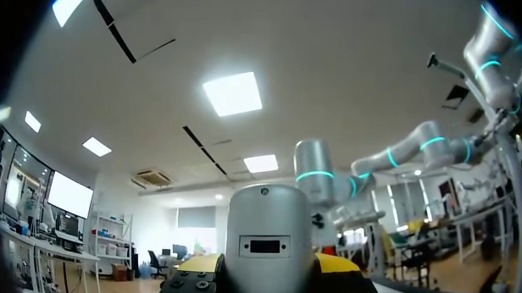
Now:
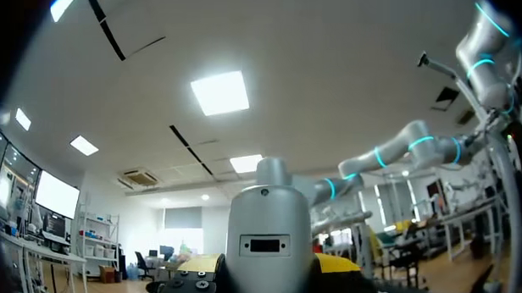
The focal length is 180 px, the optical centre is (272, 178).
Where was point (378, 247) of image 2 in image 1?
[391, 247]
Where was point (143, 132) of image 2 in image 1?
[156, 133]
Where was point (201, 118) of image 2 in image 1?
[214, 118]
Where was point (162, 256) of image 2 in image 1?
[175, 255]
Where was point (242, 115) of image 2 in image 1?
[255, 115]
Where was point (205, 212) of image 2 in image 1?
[219, 211]
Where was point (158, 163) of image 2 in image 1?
[171, 164]
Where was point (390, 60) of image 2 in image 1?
[400, 58]
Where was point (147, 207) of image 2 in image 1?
[161, 207]
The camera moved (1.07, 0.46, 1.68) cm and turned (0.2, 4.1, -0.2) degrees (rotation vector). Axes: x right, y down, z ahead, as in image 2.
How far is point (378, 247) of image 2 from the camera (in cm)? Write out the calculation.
Match in image 1: (391, 247)
Lens distortion: too large to triangulate
Estimated depth ≈ 221.5 cm
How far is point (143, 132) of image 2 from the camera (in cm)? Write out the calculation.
Match in image 1: (156, 133)
Lens distortion: too large to triangulate
Estimated depth ≈ 216.3 cm
